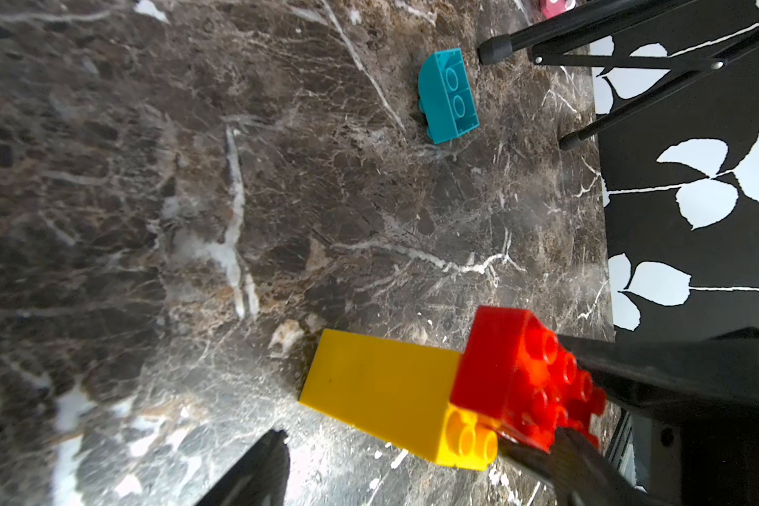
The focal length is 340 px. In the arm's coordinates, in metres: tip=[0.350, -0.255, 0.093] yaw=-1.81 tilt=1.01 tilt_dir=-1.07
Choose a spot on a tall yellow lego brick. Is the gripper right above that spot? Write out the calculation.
Tall yellow lego brick: at (381, 384)
Where the gripper would land: (277, 395)
Error right in the image ~ 0.013 m
Error up in the image ~ 0.008 m
Image right, in the arm's axes = (cos(yaw), sin(yaw)) = (cos(-1.81), sin(-1.81)) = (-0.237, -0.972)
Image up, in the arm's axes = (-sin(yaw), cos(yaw)) = (0.972, -0.237)
Move = error right * image right + error up * image up = 0.013 * (-0.237, -0.972) + 0.008 * (0.972, -0.237) = (0.005, -0.015) m
New position = tip + move = (0.350, -0.255) + (0.005, -0.015) = (0.355, -0.270) m
Length of the move = sqrt(0.005**2 + (-0.015)**2) = 0.016 m
Lined up (within 0.02 m)? 0.016 < 0.02, so yes
